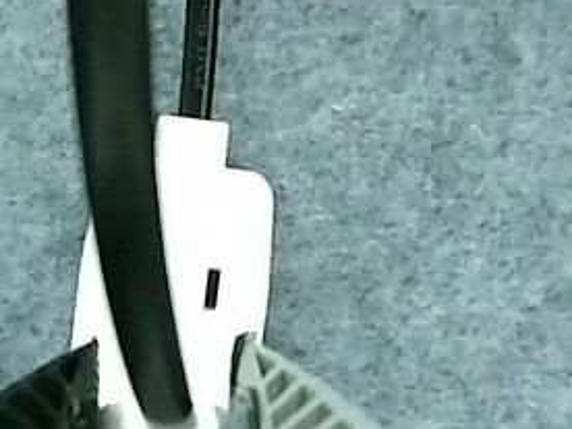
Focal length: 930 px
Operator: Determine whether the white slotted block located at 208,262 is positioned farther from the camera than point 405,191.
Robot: No.
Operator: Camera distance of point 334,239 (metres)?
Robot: 0.163
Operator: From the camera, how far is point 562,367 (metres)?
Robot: 0.166
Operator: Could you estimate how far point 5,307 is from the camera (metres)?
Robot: 0.160
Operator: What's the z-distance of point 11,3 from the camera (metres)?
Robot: 0.157
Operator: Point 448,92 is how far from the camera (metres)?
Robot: 0.162
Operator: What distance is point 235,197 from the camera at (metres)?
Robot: 0.142
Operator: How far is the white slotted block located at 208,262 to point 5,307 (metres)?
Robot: 0.043
